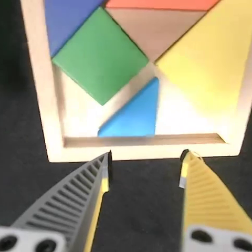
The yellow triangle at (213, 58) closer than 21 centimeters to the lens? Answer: Yep.
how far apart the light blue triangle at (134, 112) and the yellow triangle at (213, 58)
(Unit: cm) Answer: 5.3 centimeters.
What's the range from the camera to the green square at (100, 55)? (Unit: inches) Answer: 4.9 inches.
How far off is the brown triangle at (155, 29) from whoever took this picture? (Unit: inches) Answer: 4.8 inches.
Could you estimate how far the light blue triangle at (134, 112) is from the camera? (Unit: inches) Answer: 5.6 inches.
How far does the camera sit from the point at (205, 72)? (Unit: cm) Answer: 13.4 centimeters.
